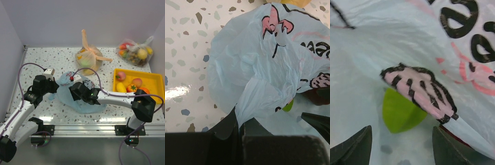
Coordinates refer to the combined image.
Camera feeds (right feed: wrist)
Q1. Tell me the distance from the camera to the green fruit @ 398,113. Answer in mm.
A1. 211 mm

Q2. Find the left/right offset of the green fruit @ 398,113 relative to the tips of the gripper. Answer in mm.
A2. left by 4 mm

